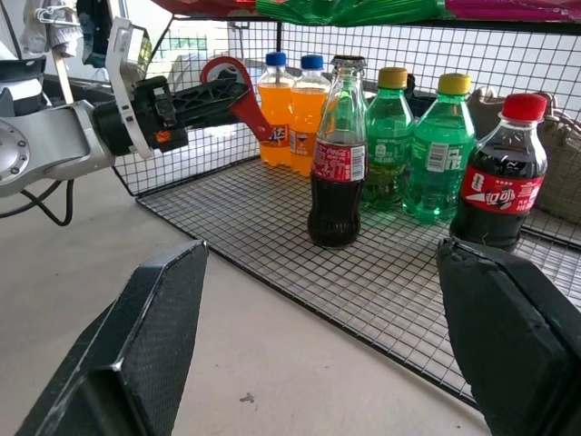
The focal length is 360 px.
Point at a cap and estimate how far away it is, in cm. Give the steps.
Location: (527, 108)
Edges: (524, 94), (524, 121)
Size in the image = 121 - 94 = 27 px
Physical size ≈ 2.1 cm
Distance = focal length * physical size / size in the image = 360 * 2.1 / 27 = 28.0 cm
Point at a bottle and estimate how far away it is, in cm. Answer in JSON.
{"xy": [507, 163], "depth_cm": 28.7}
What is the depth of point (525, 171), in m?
0.283
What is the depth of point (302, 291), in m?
0.311
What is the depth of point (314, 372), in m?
0.243
